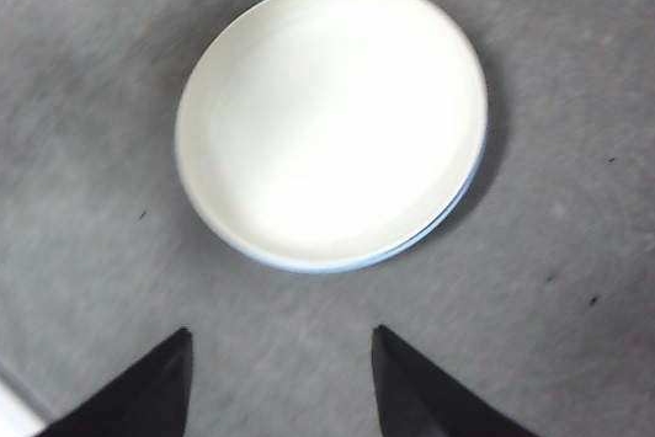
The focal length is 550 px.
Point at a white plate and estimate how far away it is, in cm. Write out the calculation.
Position in the image: (331, 118)
Edges: (176, 125), (485, 125)
Span in the image = 485 - 176 = 309 px
Actual span ≈ 20.7 cm
Distance from the camera = focal length * actual span / span in the image = 550 * 20.7 / 309 = 36.8 cm
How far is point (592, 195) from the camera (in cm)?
32.7
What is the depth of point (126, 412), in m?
0.09
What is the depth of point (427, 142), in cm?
35.8
